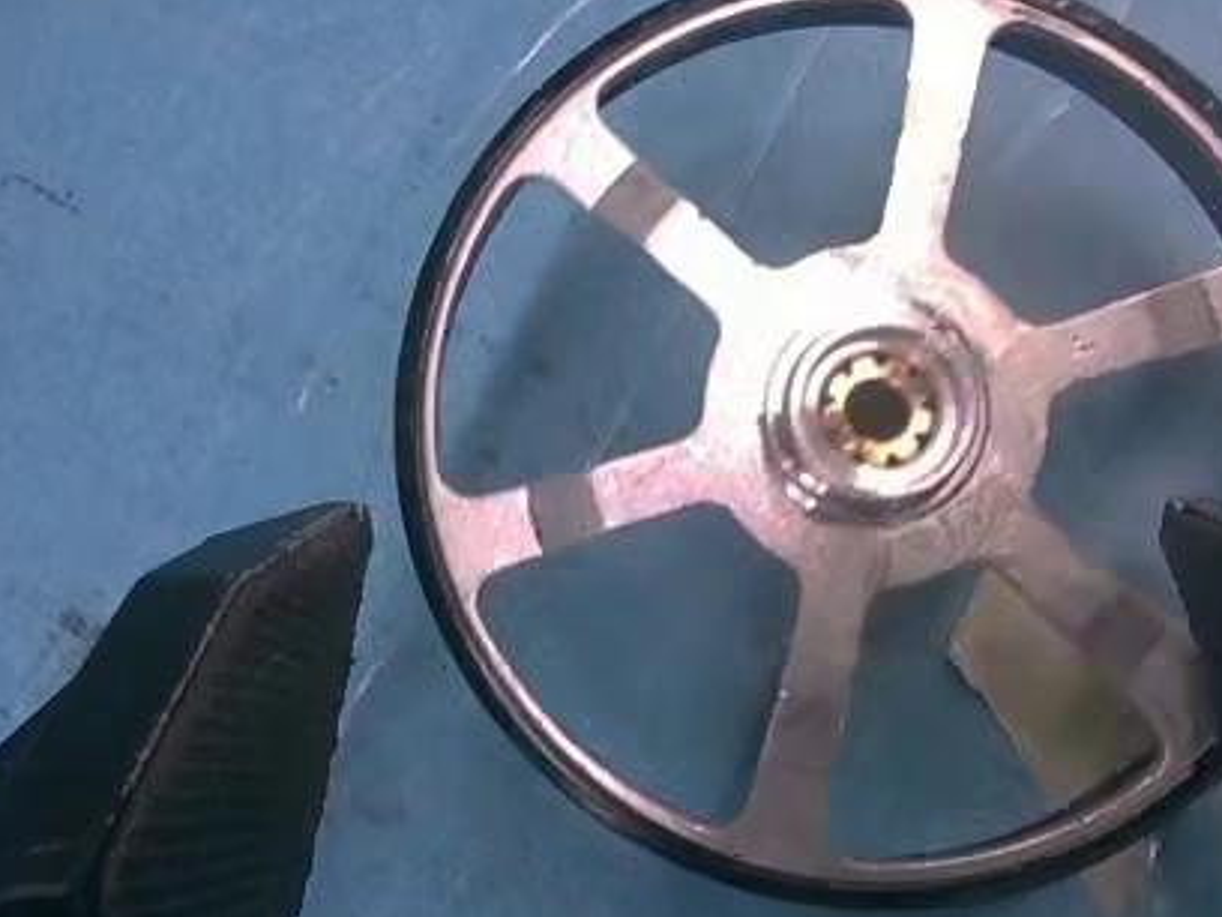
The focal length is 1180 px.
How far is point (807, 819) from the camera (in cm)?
10.5
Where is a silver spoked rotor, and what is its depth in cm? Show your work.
Location: (882, 397)
Endpoints: (651, 842), (1084, 6)
Apparent size = √((1084 - 651)² + (842 - 6)²) = 941 px
Real size ≈ 8.2 cm
Distance = focal length · real size / apparent size = 1180 · 8.2 / 941 = 10.3 cm
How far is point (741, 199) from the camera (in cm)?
14.2
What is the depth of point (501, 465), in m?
0.142
